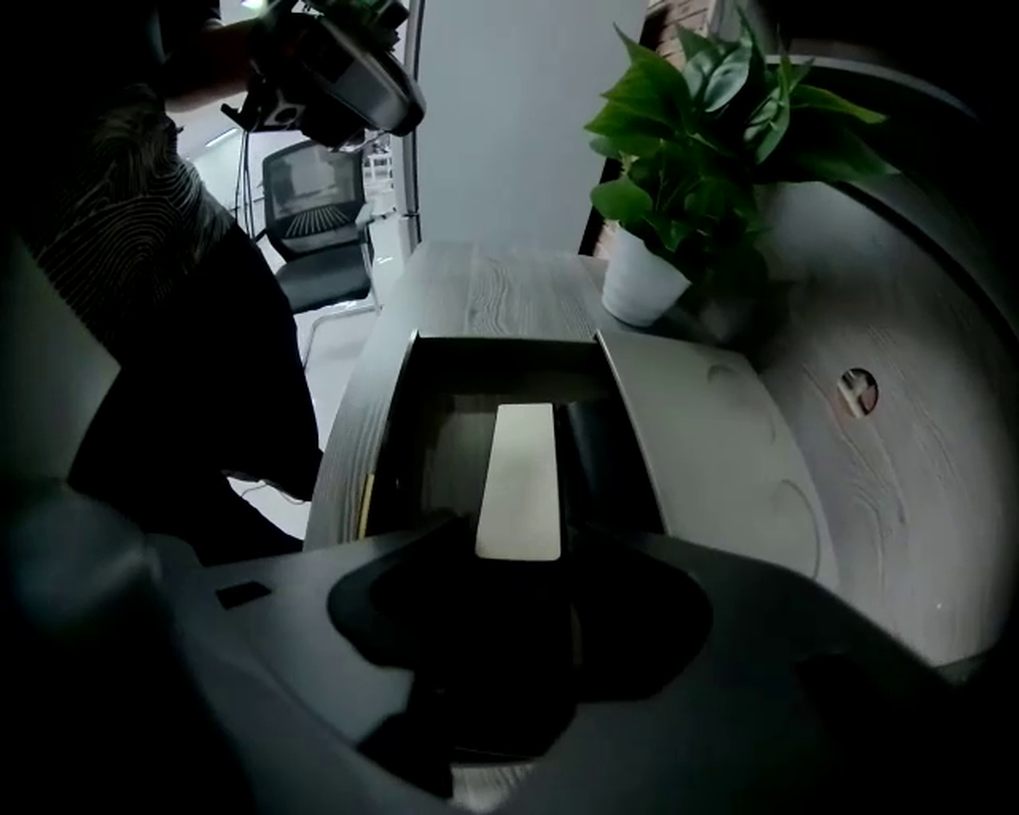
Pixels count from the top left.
Measured side to side, is the remote control at pixel <519, 470> larger than 2 centimeters?
Options: Yes | No
Yes

how long is the thing, the remote control at pixel <519, 470>
Options: 8.0 centimeters | 13.7 centimeters
8.0 centimeters

Quick one: the remote control at pixel <519, 470> or the grey wood-grain counter at pixel <478, 295>, which is farther out from the camera?
Options: the grey wood-grain counter | the remote control
the grey wood-grain counter

